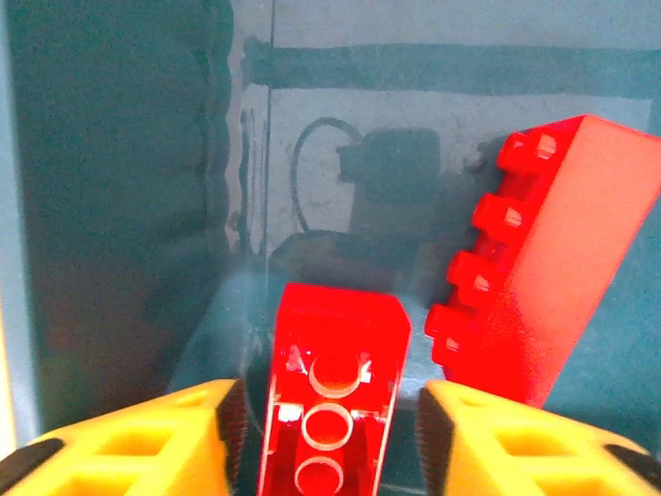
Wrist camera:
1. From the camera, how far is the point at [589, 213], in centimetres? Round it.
8 centimetres
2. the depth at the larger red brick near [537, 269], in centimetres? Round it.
8 centimetres
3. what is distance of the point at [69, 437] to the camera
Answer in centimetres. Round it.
6 centimetres
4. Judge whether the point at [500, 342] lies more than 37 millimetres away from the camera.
yes
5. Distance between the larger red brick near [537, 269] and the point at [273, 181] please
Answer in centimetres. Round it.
7 centimetres
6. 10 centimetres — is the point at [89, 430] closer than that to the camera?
yes
